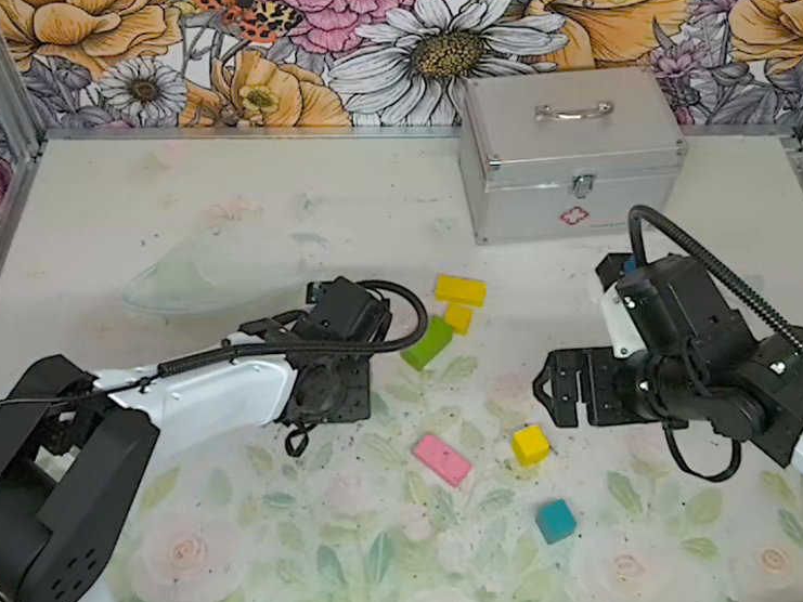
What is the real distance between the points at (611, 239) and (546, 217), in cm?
11.1
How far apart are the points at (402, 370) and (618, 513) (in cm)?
28.4
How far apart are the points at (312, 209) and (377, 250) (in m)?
0.12
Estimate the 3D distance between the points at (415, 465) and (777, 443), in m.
0.46
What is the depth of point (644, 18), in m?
1.12
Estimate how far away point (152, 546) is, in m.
0.86
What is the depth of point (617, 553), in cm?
85.3
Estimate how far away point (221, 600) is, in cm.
82.6
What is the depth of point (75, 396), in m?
0.52
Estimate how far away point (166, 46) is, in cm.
116.3
